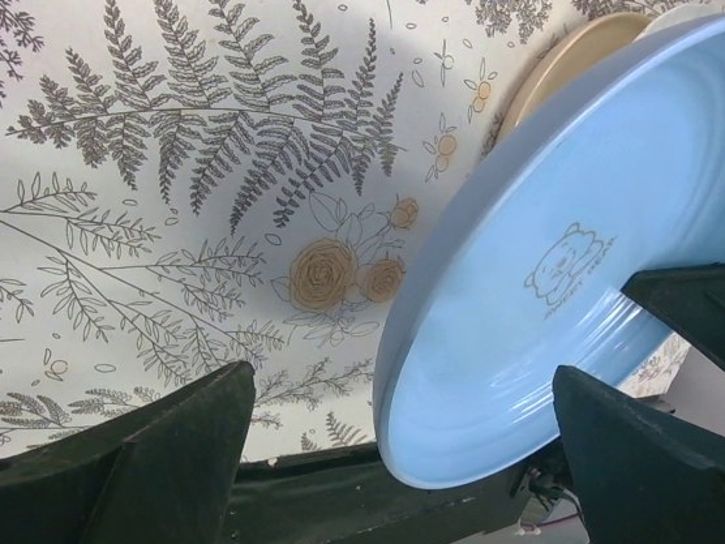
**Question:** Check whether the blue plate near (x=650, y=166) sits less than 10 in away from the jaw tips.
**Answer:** Yep.

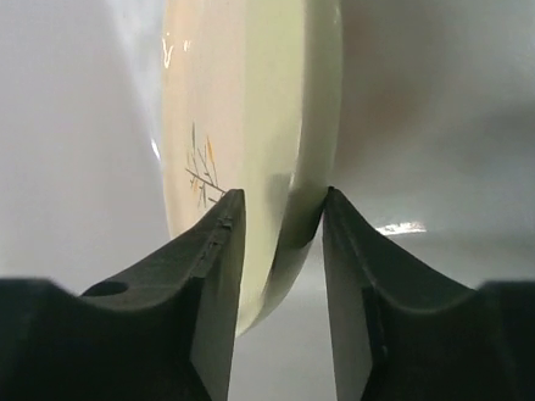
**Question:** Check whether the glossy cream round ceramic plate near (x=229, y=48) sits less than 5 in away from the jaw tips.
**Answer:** Yep.

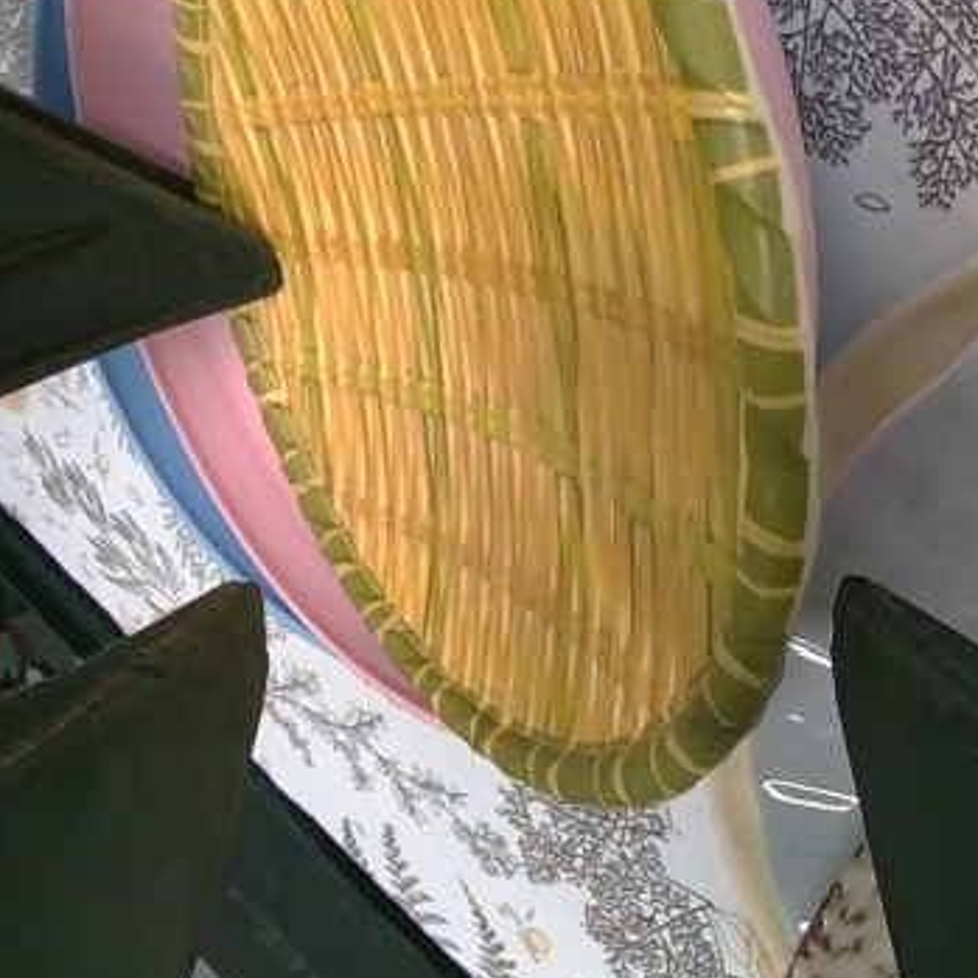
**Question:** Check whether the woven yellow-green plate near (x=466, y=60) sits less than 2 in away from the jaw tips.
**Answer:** Nope.

